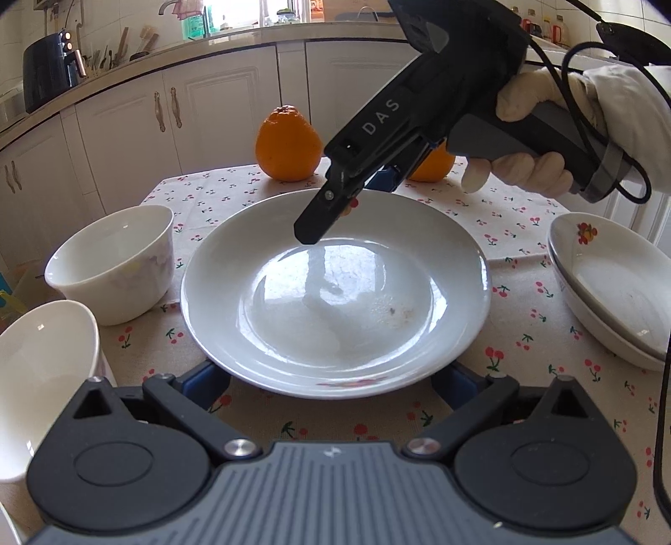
As the crow flies, the large white plate at pixel (336, 289) to the cherry-print tablecloth at pixel (520, 336) is 122 millimeters.
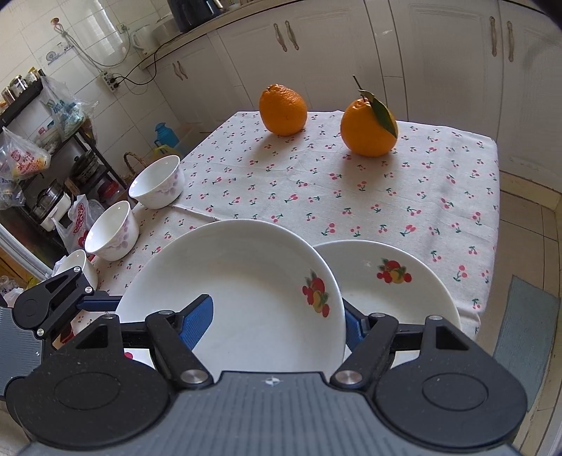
As the crow flies, the cherry-print tablecloth at pixel (351, 189) to the surface at (447, 296) is 188 millimeters.
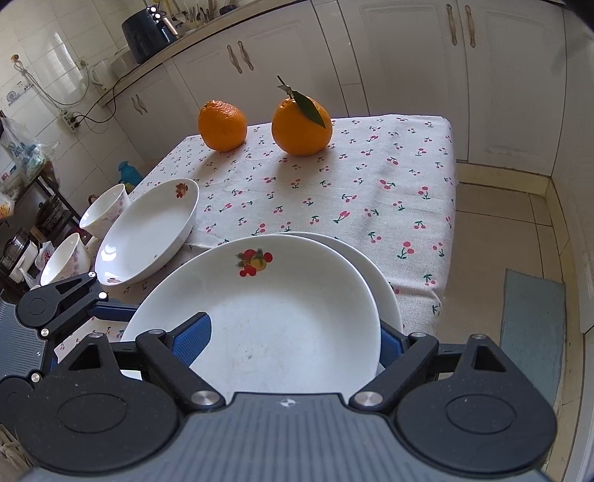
As the crow flies, the table at pixel (334, 193) to the surface at (182, 124) is 1439 millimeters.
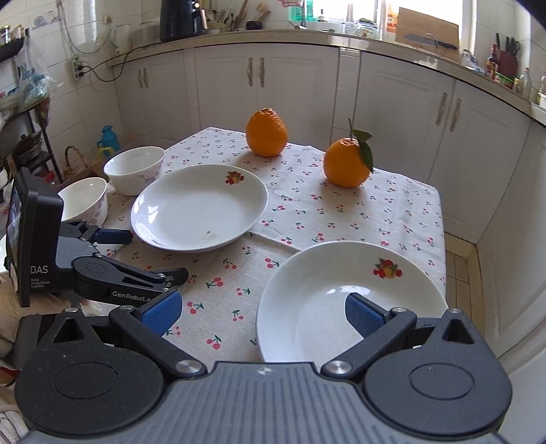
As the crow flies, the surface at (418, 69) to the tiled floor at pixel (461, 266) is 909 millimeters.
